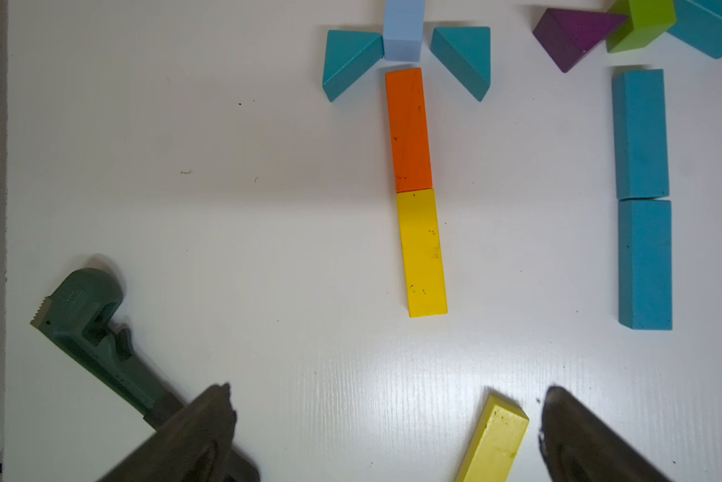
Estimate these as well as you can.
**Question:** Sideways distance, fingertips to the yellow bar at (421,252)? Reply in plain English.
**Answer:** 1.0 in to the right.

**Question:** Sideways distance, fingertips to the dark wrench? Reply in plain English.
**Answer:** 9.3 in to the left.

**Question:** Sideways distance, fingertips to the orange bar at (407,129)? Reply in plain English.
**Answer:** 0.6 in to the right.

**Question:** Sideways distance, fingertips to the light-blue cube? Reply in plain English.
**Answer:** 0.5 in to the right.

**Question:** How much does the wrist need to advance for the fingertips to be even with the yellow bar at (421,252)? Reply in plain English.
**Answer:** 5.7 in ahead.

**Question:** Along the approach axis, how far is the dark wrench ahead of the jaws? Reply in plain English.
**Answer:** 5.0 in in the pointing direction.

